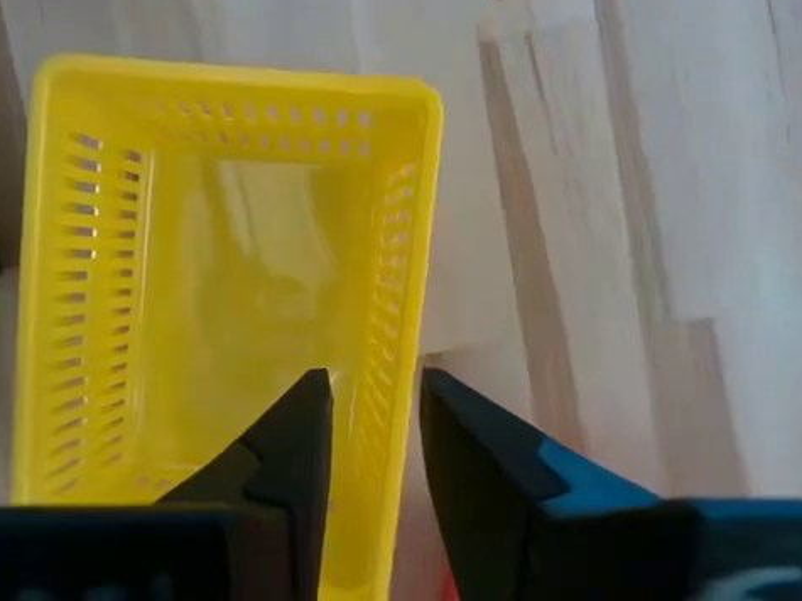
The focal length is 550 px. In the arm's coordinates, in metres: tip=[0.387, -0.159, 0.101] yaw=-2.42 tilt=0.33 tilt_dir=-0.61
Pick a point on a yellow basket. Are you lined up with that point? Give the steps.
Yellow basket: at (228, 181)
Spot straight below the gripper: (377, 354)
Offset right in the image ≈ -0.057 m
Offset up in the image ≈ 0.059 m
Image right, in the arm's axes = (cos(yaw), sin(yaw)) = (cos(-2.42), sin(-2.42)) = (-0.751, -0.661)
Image up, in the arm's axes = (-sin(yaw), cos(yaw)) = (0.661, -0.751)
Move = offset right * image right + offset up * image up = -0.057 * (-0.751, -0.661) + 0.059 * (0.661, -0.751) = (0.082, -0.007) m
New position = tip + move = (0.387, -0.159) + (0.082, -0.007) = (0.469, -0.166) m
Distance to move = sqrt(0.082^2 + (-0.007)^2) = 0.082 m
Lined up (within 0.02 m)? 0.082 >= 0.02, so no
